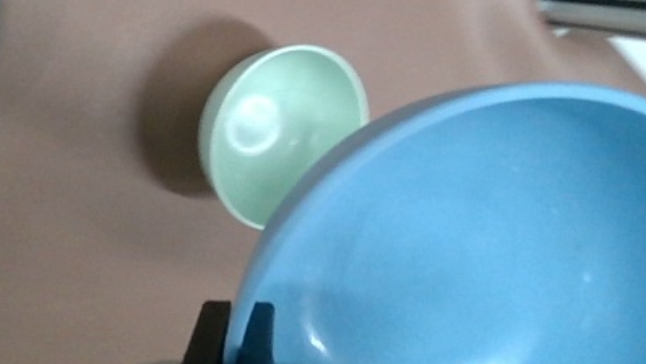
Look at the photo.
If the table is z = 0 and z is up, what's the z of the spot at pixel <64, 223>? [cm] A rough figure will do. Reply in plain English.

Its height is 0 centimeters.

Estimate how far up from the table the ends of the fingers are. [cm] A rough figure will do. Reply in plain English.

The tips are 28 centimeters up.

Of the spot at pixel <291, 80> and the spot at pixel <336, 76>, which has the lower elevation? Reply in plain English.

It's the spot at pixel <291, 80>.

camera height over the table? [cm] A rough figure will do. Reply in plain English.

It's 40 centimeters up.

